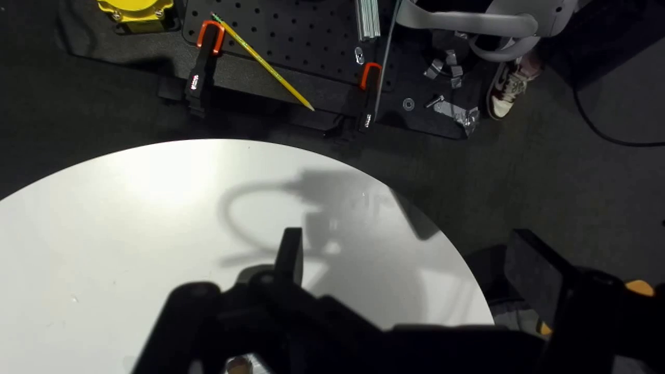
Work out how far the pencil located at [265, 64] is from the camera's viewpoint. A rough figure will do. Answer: The depth is 54 centimetres.
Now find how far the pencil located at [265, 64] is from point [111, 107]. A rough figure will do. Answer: Close to 88 centimetres.
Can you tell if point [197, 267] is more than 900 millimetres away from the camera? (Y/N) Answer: N
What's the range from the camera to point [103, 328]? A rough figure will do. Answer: About 53 centimetres from the camera.
